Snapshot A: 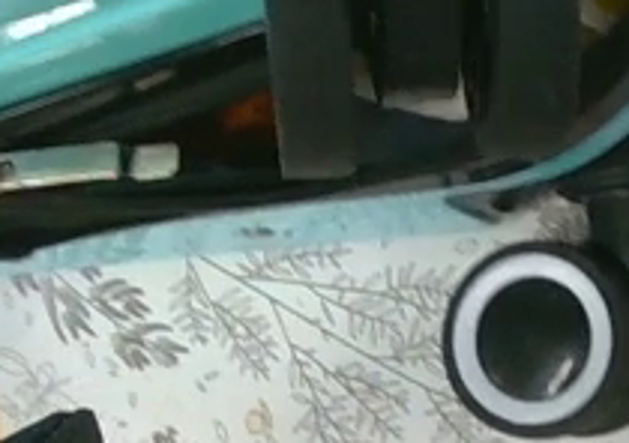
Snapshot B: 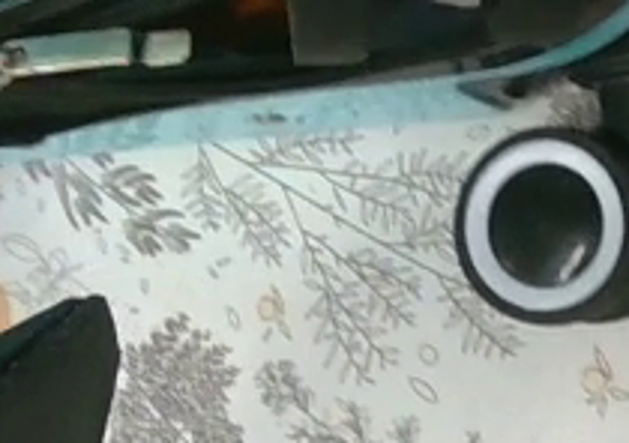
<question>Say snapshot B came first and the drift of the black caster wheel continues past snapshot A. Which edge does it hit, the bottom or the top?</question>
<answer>The bottom</answer>
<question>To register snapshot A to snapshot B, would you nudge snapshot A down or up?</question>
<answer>Up</answer>
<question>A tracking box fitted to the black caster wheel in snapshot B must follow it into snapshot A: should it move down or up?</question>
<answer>Down</answer>
